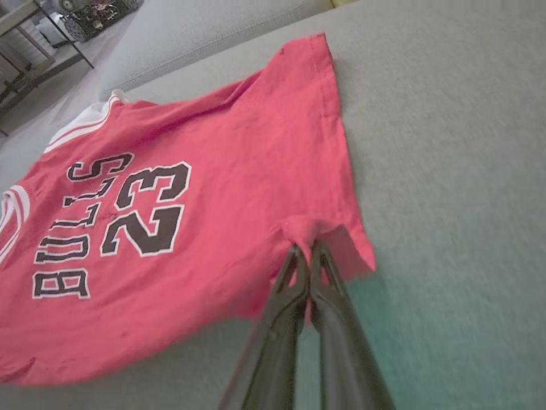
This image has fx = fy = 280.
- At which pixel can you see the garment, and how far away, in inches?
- column 180, row 131, 11.6 inches
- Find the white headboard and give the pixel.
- I can't see the white headboard here.
